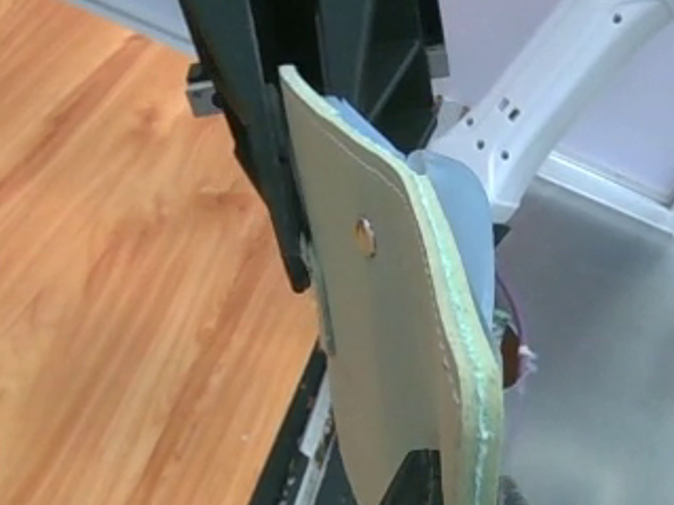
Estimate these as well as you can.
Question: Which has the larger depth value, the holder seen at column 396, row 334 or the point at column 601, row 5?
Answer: the point at column 601, row 5

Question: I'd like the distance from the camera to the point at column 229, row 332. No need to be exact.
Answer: 27 inches

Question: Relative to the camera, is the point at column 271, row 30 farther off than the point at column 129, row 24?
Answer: no

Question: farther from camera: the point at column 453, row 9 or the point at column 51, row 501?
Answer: the point at column 453, row 9

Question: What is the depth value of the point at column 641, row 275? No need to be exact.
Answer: 34 inches

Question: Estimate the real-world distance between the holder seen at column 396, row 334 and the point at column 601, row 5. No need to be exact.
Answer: 18 inches

